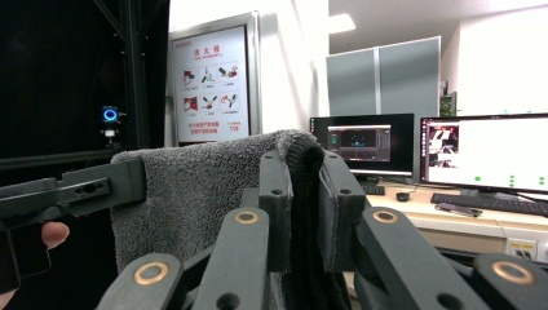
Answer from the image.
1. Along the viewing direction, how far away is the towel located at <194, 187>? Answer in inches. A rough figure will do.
About 6 inches from the camera.
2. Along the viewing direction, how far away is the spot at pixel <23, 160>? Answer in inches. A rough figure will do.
About 44 inches from the camera.
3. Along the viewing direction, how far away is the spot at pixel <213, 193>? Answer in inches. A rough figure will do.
About 6 inches from the camera.
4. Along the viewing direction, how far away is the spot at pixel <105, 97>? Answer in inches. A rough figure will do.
About 57 inches from the camera.
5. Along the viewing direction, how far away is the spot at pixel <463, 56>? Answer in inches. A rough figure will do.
About 140 inches from the camera.
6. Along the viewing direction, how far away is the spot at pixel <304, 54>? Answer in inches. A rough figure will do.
About 70 inches from the camera.
